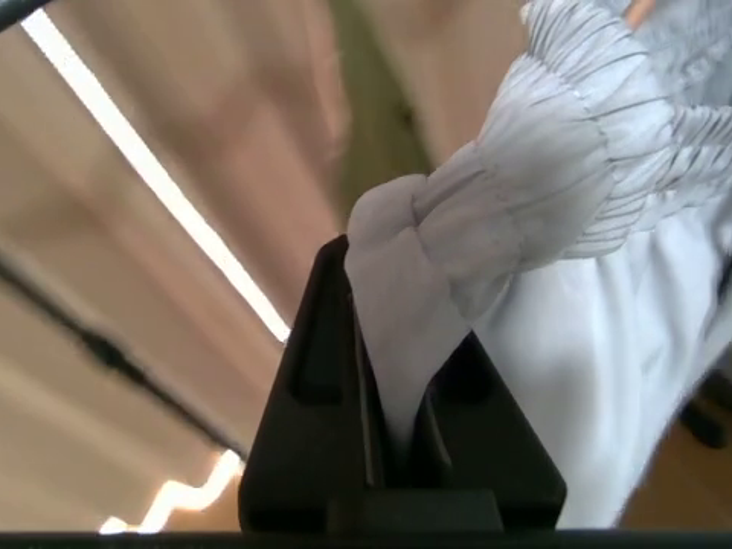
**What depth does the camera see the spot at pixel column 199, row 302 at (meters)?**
0.870 m

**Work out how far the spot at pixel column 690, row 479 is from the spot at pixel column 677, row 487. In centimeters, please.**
2.7 cm

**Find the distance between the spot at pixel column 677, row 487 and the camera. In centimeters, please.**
95.2 cm

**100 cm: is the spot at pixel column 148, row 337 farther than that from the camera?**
no

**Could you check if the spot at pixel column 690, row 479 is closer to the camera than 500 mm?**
no

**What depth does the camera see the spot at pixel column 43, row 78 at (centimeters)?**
56.5 cm

